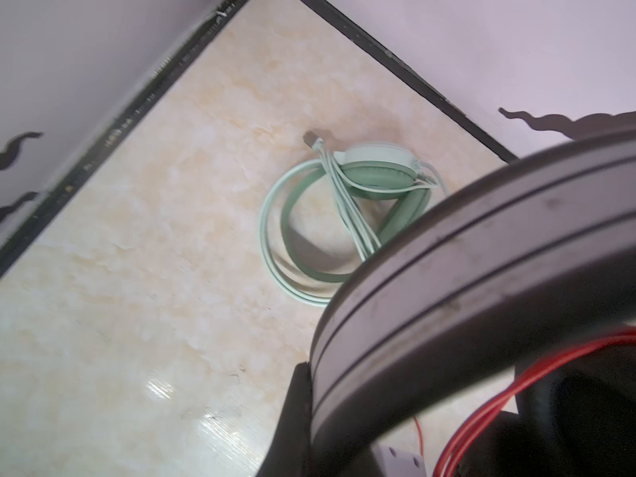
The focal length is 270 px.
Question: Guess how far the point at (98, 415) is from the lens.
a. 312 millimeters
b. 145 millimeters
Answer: a

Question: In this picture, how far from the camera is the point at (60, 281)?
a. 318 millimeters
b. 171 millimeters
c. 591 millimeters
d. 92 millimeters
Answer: a

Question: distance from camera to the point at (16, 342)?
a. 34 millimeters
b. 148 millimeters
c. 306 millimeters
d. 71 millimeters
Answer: c

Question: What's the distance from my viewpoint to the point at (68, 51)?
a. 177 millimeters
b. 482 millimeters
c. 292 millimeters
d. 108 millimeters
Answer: c

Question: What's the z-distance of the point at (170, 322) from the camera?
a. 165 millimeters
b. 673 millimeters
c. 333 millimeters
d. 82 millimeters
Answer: c

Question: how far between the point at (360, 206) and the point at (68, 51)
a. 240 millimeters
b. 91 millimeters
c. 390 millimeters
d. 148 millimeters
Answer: c

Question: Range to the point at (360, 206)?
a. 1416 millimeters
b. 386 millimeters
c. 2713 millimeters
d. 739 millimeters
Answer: b

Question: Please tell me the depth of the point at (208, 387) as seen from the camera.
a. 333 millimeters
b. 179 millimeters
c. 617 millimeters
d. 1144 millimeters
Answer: a

